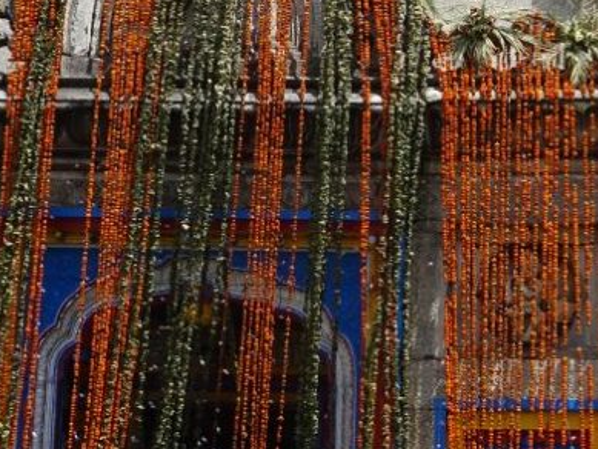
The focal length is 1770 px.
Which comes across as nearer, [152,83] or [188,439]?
[152,83]

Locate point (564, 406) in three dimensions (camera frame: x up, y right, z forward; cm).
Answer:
(-127, 186, 1238)

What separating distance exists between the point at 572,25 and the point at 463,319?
7.32 feet

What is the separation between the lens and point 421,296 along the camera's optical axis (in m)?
12.7

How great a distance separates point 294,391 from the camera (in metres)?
13.5

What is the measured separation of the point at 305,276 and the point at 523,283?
1.58 m

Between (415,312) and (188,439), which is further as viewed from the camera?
(188,439)

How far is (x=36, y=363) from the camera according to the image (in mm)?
12729

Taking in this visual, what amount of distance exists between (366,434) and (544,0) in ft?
11.8

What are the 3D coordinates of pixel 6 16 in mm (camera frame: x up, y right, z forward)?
(1556, -2182, 13163)

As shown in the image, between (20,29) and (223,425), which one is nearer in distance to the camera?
(20,29)

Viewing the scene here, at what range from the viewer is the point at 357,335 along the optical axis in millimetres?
12768

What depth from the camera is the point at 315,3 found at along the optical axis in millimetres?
13398

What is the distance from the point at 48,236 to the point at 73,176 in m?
0.48

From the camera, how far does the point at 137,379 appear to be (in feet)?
42.3

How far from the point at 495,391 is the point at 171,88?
313cm

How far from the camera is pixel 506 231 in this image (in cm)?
1254

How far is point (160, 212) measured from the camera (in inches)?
505

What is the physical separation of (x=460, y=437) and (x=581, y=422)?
885 mm

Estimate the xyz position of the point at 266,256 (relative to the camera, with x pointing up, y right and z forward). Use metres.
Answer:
(-0.23, -0.23, 12.76)

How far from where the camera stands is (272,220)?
41.4ft
